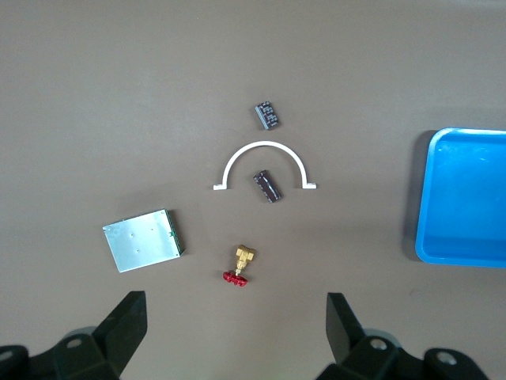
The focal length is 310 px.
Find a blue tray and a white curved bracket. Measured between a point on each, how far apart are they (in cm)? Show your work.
Blue tray: pixel (462, 210), depth ≈ 61.4 cm
White curved bracket: pixel (251, 146), depth ≈ 59.2 cm
Offset across the image ≈ 44.4 cm
Depth offset = 61.4 - 59.2 = 2.2 cm
Total distance = √(offset across the image² + depth offset²) = √(44.4² + 2.2²) = 44.5 cm
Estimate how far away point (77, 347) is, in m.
0.102
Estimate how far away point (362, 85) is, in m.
0.584
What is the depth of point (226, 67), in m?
0.583
